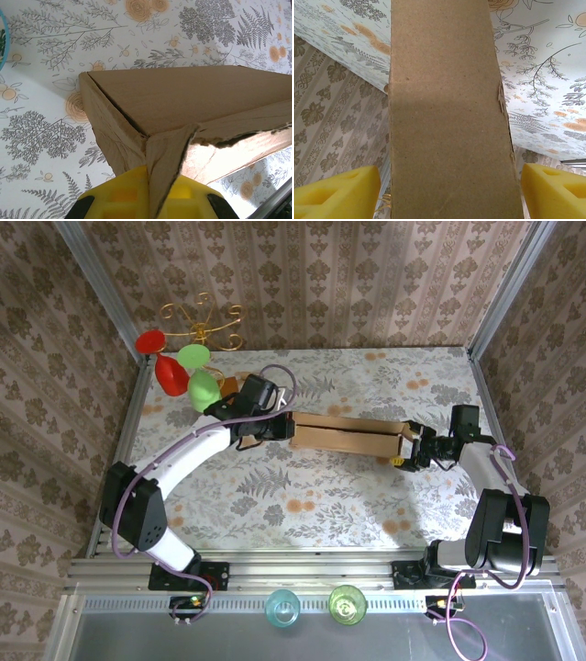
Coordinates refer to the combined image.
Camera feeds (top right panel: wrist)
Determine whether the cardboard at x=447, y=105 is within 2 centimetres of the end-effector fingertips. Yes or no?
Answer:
no
